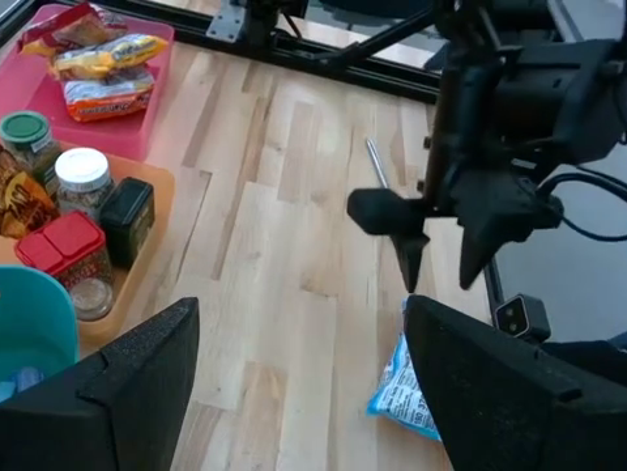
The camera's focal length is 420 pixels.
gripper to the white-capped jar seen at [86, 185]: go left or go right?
Should be left.
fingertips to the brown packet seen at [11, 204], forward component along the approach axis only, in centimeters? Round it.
About 27 centimeters along the axis.
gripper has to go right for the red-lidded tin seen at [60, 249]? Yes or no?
No.
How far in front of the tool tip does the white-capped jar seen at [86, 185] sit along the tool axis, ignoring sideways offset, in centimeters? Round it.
About 27 centimeters.
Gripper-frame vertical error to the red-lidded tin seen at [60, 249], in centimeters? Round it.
Move the gripper 7 centimeters down.
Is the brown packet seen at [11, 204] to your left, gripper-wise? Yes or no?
Yes.
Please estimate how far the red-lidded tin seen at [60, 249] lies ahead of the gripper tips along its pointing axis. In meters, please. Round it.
Around 0.24 meters forward.
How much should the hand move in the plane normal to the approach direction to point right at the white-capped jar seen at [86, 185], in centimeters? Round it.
Shift 17 centimeters left and 3 centimeters down.
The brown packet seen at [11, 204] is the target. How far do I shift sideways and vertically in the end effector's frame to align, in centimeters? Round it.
It's 24 centimeters left and 4 centimeters down.
